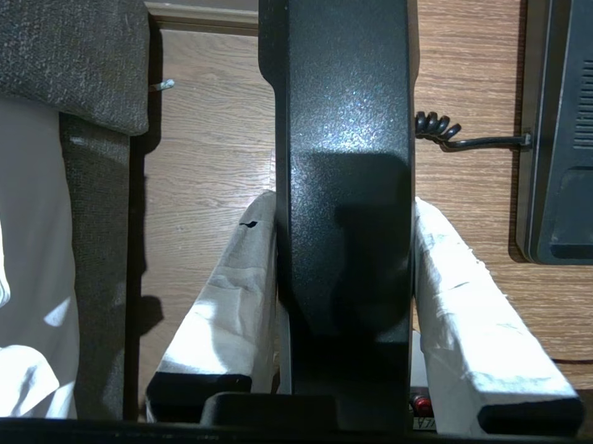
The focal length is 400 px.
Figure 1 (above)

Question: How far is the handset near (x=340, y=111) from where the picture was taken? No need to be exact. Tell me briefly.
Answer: About 0.09m from the camera.

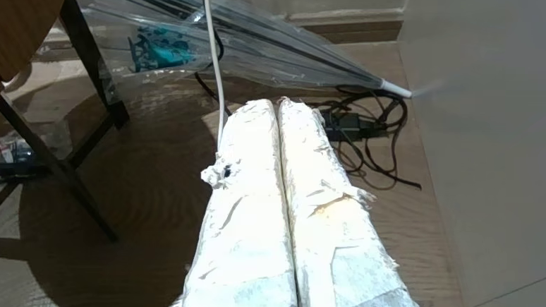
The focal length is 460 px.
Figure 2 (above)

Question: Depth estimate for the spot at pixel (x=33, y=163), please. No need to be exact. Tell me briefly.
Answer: Around 0.74m.

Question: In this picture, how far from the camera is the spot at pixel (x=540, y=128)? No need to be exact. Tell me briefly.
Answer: Roughly 0.48m.

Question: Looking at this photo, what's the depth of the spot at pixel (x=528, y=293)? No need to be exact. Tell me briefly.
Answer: Approximately 0.51m.

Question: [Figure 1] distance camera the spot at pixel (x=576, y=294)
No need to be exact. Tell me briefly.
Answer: 0.29m, roughly.

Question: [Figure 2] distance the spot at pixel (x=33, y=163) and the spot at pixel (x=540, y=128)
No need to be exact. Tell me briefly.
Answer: Around 0.73m.

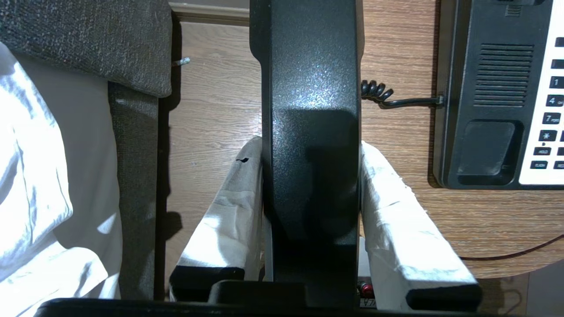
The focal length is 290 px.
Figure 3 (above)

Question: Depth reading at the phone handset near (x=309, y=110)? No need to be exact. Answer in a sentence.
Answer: I'd say 0.09m.

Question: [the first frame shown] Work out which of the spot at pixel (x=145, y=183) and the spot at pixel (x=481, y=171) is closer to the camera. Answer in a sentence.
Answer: That's the spot at pixel (x=481, y=171).

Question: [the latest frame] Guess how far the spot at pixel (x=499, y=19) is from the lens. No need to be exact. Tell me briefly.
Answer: About 0.23m from the camera.

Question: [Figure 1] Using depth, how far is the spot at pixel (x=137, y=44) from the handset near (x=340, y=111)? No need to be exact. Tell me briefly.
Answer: Close to 0.69m.

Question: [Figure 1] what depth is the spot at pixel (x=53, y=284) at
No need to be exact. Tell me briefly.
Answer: Looks like 0.48m.

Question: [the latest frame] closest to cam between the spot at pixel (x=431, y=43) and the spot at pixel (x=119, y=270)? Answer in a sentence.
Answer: The spot at pixel (x=431, y=43) is in front.

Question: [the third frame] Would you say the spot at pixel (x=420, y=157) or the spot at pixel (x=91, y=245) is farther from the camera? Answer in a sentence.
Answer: It would be the spot at pixel (x=91, y=245).

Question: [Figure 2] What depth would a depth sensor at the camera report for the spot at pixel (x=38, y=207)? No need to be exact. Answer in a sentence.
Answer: Its depth is about 0.74m.

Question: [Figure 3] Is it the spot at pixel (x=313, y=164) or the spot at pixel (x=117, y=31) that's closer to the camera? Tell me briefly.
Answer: The spot at pixel (x=313, y=164), by the look of it.

